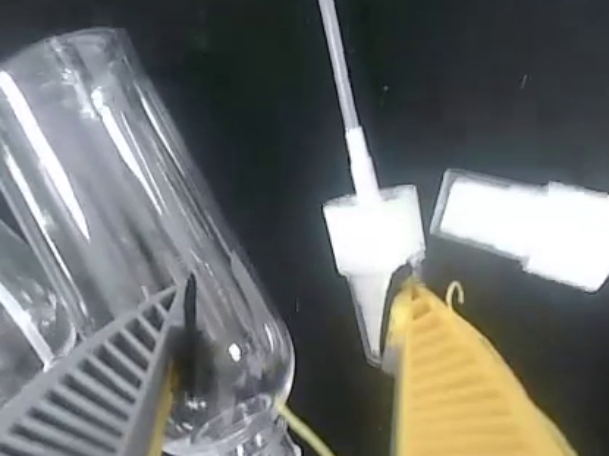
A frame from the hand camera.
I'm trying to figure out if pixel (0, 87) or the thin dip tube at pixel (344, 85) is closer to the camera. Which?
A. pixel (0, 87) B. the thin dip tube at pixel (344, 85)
A.
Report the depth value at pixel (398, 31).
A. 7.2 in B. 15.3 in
A.
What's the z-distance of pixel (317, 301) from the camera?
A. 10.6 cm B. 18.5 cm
B.
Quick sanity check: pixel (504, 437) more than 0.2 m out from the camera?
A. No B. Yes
A.
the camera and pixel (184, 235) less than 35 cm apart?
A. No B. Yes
B.
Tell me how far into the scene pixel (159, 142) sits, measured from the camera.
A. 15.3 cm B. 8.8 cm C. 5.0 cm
A.
